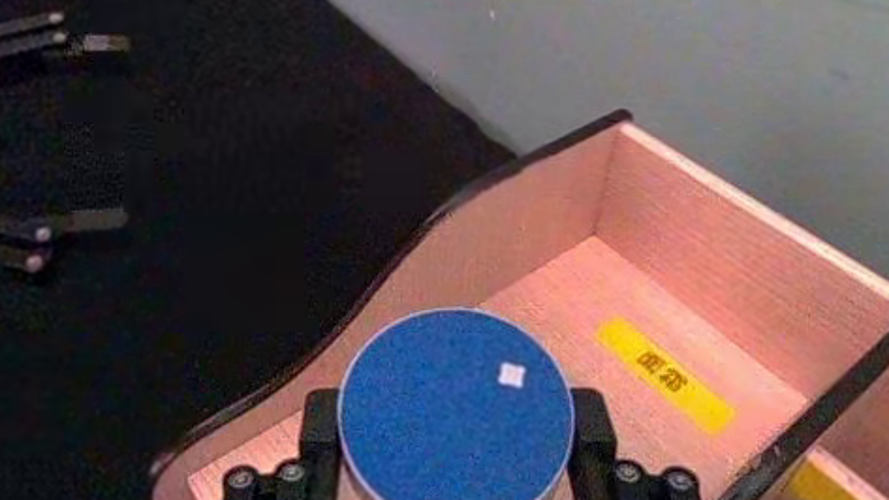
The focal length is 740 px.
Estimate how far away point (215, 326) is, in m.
0.361
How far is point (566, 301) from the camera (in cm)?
26.6
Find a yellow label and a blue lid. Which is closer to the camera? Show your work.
Yellow label: pixel (623, 337), depth ~ 25.4 cm
Blue lid: pixel (455, 416), depth ~ 14.8 cm
Depths: 14.8 < 25.4
Answer: blue lid
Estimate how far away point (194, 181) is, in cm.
44.3
